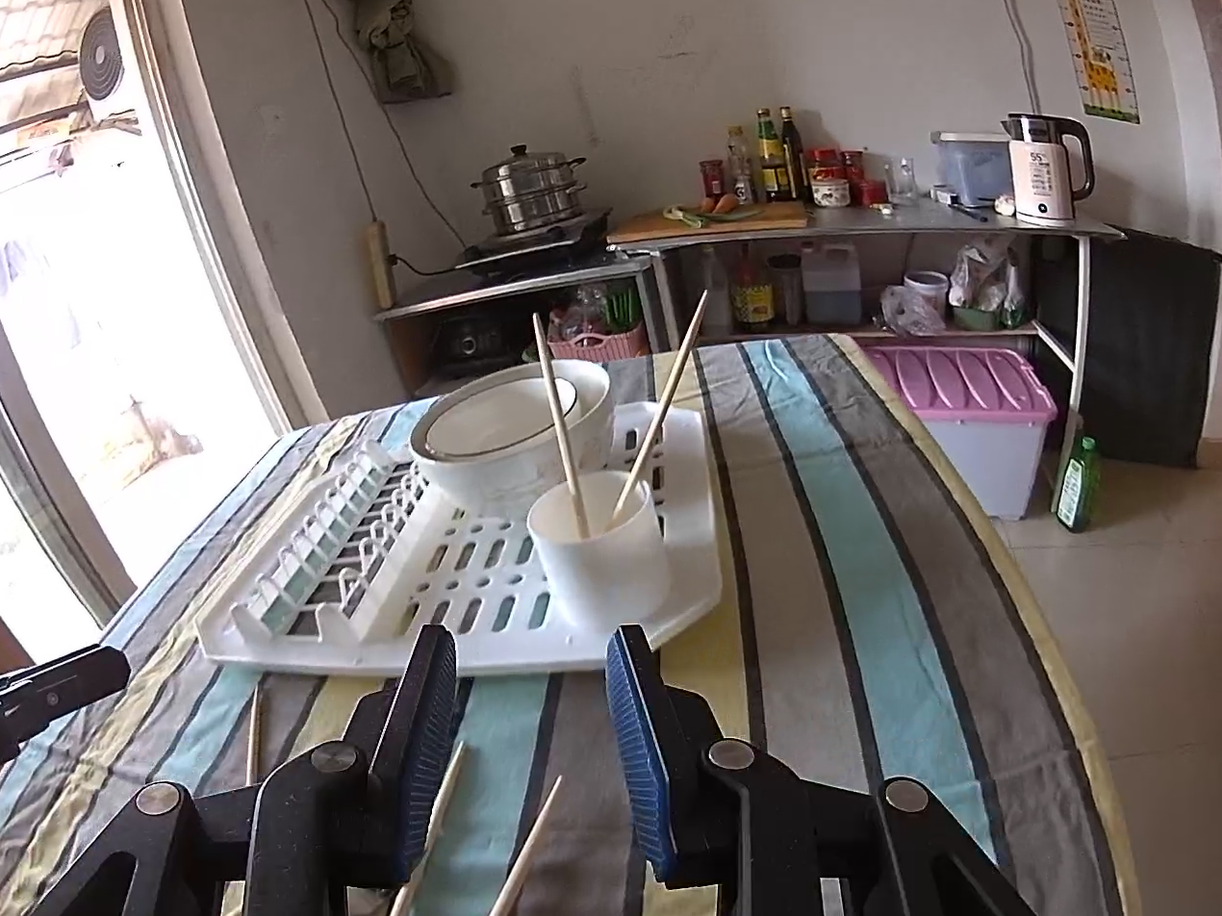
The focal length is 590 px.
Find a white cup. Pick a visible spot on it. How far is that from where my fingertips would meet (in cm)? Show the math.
Where the fingertips would meet: pixel (530, 659), depth ≈ 12.9 cm
White cup: pixel (607, 581), depth ≈ 29.4 cm
Forward = object depth - fingertip depth = 29.4 - 12.9 = 16.5 cm
Right of the fingertips ≈ 4.0 cm
Down from the fingertips ≈ 0.7 cm
Distance = sqrt(forward^2 + right^2 + down^2) = sqrt(16.5^2 + 4.0^2 + 0.7^2) = 17.0 cm
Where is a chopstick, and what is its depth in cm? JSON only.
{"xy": [517, 881], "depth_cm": 21.0}
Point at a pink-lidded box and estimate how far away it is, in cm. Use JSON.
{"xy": [987, 408], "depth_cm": 99.3}
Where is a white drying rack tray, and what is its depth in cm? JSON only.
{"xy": [452, 577], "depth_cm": 40.1}
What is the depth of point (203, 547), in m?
0.571
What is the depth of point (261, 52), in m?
1.032
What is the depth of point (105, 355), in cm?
277.3
